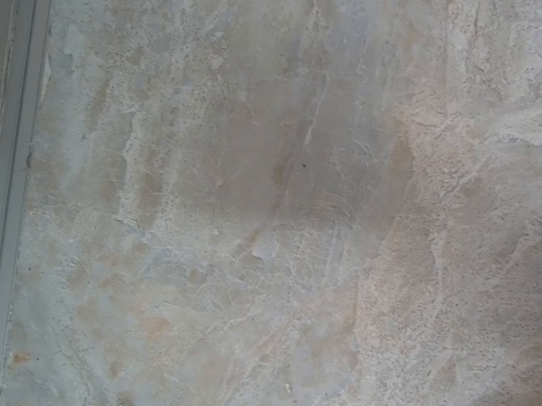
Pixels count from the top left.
What is the distance between the camera and the spot at pixel (45, 356)? A rough figure will do. 24 cm from the camera.
I'd like the distance from the camera to the spot at pixel (11, 247). A rough figure will do. The camera is 25 cm from the spot at pixel (11, 247).
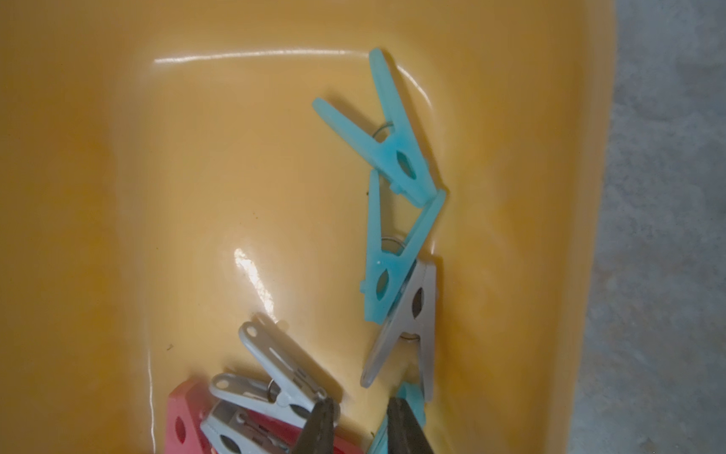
What is the distance between the camera and the grey pin at (274, 376)? A rough figure will do. 11 cm from the camera.
I'd like the distance from the camera to the spot at pixel (464, 157). A rough figure will do. The camera is 11 cm from the spot at pixel (464, 157).
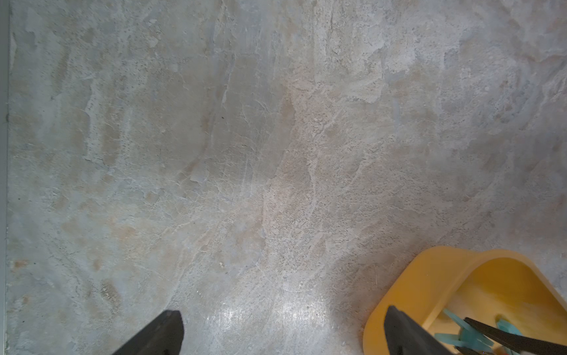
What is the distance between the camera and the spot at pixel (59, 127)? A rough figure will do. 18 cm from the camera.
I'd like the distance from the camera to the box at (422, 284). A rough figure will do. The camera is 18 cm from the box at (422, 284).
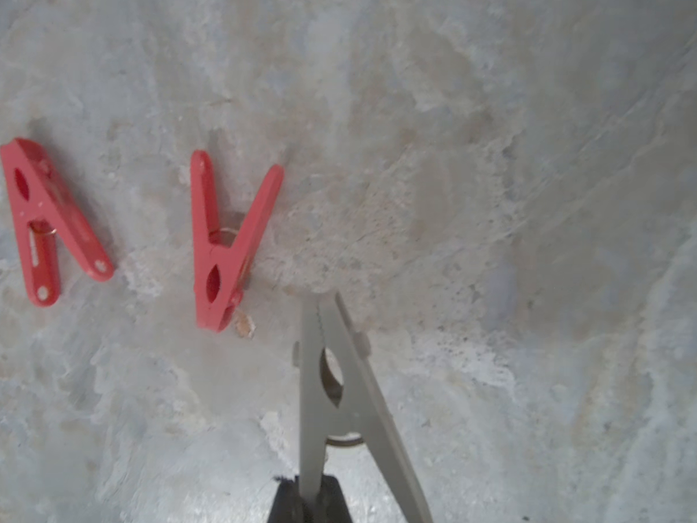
What is the distance between the camera and the grey clothespin at (312, 420)? A rough figure will do. 8 cm from the camera.
I'd like the distance from the camera to the spot at pixel (4, 187). A rough figure will do. The camera is 14 cm from the spot at pixel (4, 187).
